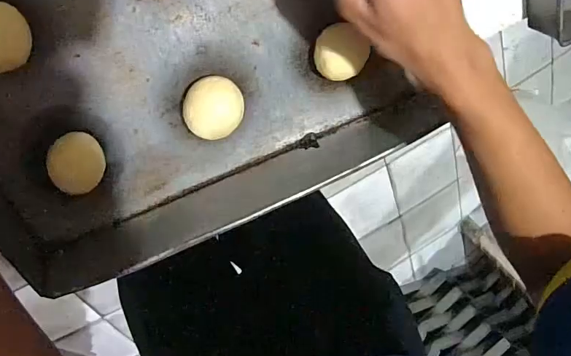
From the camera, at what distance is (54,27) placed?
0.976 ft

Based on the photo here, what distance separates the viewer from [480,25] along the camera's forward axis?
447mm

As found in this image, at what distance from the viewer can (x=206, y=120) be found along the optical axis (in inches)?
14.23

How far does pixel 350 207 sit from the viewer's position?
64.32 inches

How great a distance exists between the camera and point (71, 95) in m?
0.333

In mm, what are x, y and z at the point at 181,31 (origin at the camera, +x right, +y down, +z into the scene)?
(-82, -115, 339)

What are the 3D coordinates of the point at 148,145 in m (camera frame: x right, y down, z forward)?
(-0.119, -0.027, 0.380)

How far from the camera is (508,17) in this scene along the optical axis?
17.98 inches

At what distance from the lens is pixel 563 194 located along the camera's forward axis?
12.90 inches

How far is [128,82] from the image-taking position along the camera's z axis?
346mm

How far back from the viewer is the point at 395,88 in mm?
440

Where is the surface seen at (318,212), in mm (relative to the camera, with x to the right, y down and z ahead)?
(43, 46, 599)
